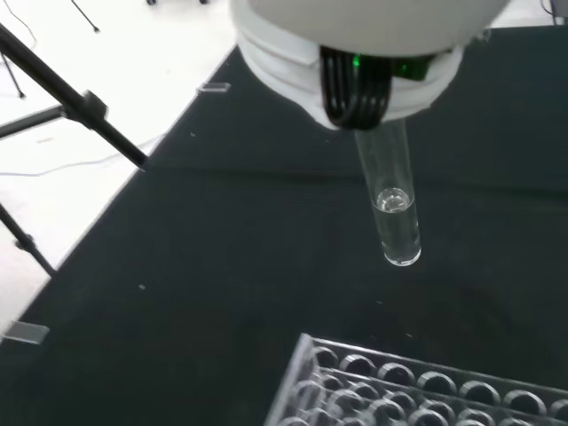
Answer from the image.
Question: What depth would a depth sensor at the camera report for the rack at (417, 390)? Reply in plain English.
Answer: About 13.8 inches from the camera.

Question: What's the z-distance of point (406, 295) from the camera? Reply in plain English.
Answer: I'd estimate 17.8 inches.

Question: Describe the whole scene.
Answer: A white gripper holds a clear test tube partly filled with clear liquid above a dark, cloth-like surface. A transparent rack with rows of round holes sits at the bottom of the view. Black metal poles or stand legs and a pale floor are visible on the left.

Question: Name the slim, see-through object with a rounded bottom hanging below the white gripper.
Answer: It is a test tube.

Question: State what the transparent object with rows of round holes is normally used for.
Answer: It is normally used to hold test tubes upright.

Question: Say the depth of point (138, 88). Reply in plain English.
Answer: 96.0 inches or so.

